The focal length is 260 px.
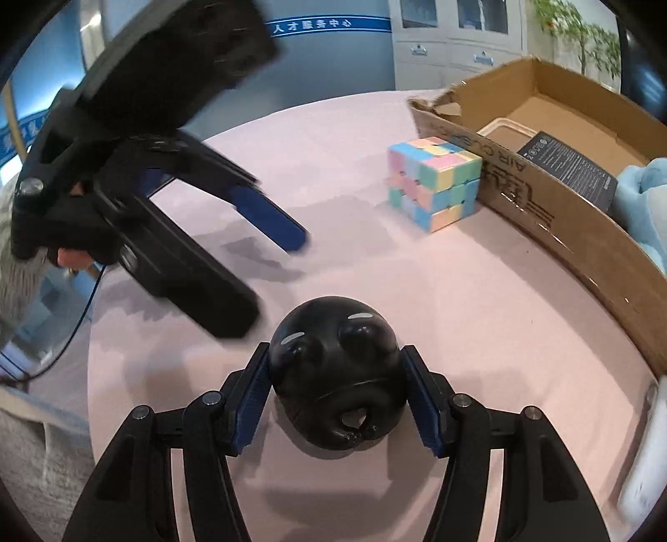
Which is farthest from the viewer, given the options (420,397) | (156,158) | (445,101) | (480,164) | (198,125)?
(198,125)

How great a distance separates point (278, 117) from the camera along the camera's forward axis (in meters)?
0.453

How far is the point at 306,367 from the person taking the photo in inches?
3.25

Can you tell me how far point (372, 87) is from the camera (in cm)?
118.5

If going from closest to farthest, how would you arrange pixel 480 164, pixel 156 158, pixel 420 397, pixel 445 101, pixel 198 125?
pixel 420 397 < pixel 156 158 < pixel 480 164 < pixel 445 101 < pixel 198 125

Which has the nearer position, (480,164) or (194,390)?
(194,390)

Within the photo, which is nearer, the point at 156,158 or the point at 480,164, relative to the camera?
the point at 156,158

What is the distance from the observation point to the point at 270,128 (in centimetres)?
39.6

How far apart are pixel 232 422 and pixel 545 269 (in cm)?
19.2

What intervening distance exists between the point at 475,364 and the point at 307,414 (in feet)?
0.270

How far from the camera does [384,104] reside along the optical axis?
0.451 m

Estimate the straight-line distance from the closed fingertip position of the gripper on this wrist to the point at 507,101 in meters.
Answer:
0.374

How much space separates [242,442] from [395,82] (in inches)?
66.23

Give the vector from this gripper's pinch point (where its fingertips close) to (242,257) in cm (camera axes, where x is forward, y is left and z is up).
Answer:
(5.3, 6.6, 5.4)

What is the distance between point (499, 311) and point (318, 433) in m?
0.112

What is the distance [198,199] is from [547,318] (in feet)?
1.108

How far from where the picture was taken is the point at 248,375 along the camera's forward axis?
8.6 centimetres

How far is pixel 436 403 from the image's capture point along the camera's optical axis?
2.72 inches

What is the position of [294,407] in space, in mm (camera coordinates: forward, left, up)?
(86, 14, -46)

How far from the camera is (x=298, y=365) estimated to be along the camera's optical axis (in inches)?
3.29

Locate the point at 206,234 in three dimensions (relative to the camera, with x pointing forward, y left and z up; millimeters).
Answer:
(209, 111, 42)

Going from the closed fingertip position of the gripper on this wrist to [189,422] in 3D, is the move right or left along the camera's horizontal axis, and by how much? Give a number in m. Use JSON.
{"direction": "left", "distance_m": 0.042}

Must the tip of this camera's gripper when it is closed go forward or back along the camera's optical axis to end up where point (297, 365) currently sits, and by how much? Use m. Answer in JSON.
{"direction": "back", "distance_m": 0.045}

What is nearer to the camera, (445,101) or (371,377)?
(371,377)

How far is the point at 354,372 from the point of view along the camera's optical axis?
0.268 feet

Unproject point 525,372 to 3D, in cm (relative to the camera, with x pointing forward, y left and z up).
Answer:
(9.6, -9.6, -4.5)
